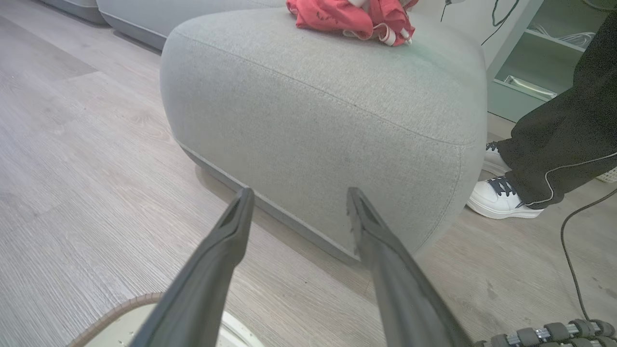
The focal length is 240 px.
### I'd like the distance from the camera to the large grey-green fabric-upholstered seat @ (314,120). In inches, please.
It's 11.8 in away.

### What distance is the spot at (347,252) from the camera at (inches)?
Estimated at 15.0 in.

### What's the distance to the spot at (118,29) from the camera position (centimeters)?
The spot at (118,29) sits about 114.9 cm away.

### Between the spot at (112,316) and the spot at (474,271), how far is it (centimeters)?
Roughly 66.9 cm in a straight line.

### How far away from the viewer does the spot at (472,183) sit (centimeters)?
About 29.2 cm.

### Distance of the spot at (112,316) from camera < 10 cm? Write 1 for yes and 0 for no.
0

